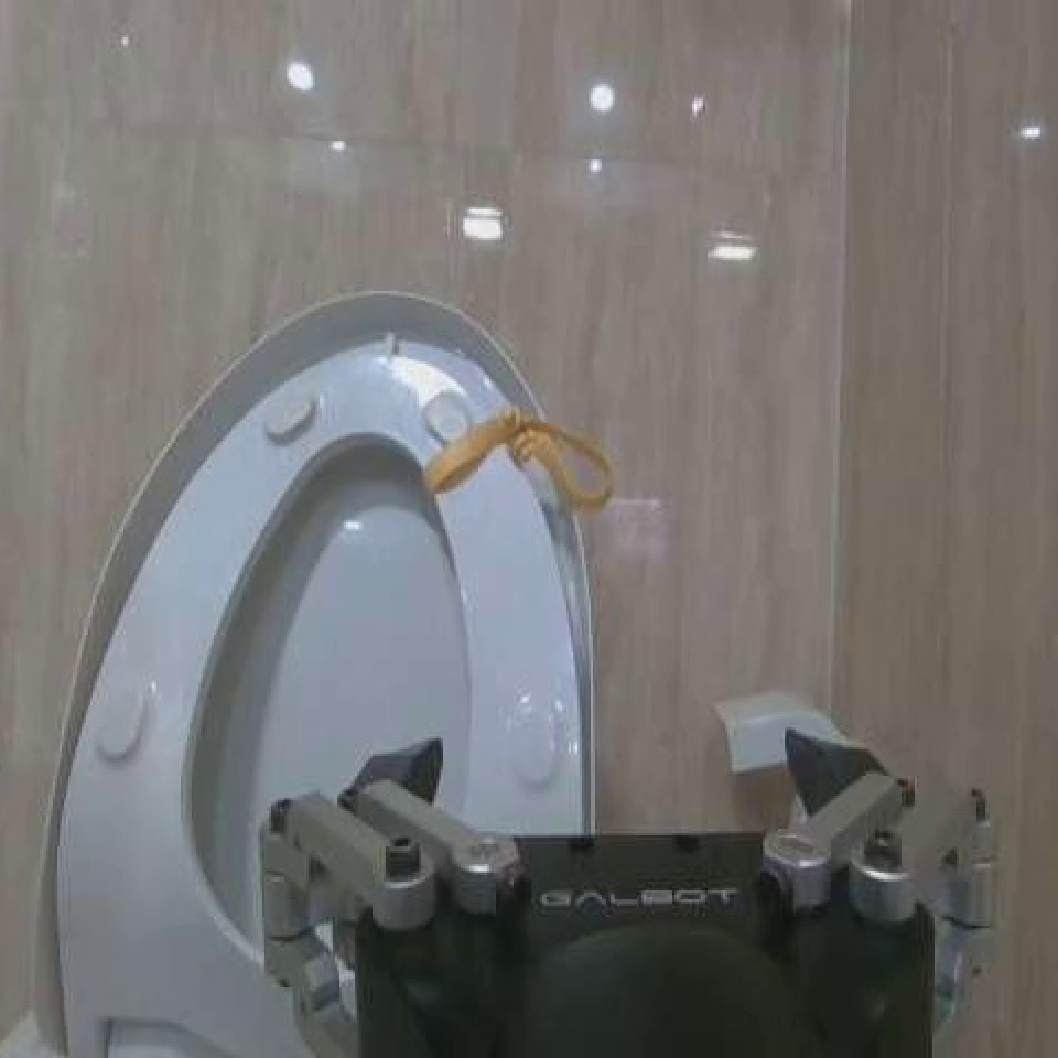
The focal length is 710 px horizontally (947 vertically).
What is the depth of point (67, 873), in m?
0.489
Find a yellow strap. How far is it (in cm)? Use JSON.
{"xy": [532, 439], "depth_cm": 55.1}
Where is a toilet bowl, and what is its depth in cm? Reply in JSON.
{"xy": [303, 616], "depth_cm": 57.9}
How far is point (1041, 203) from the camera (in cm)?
39.8
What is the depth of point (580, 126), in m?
0.731
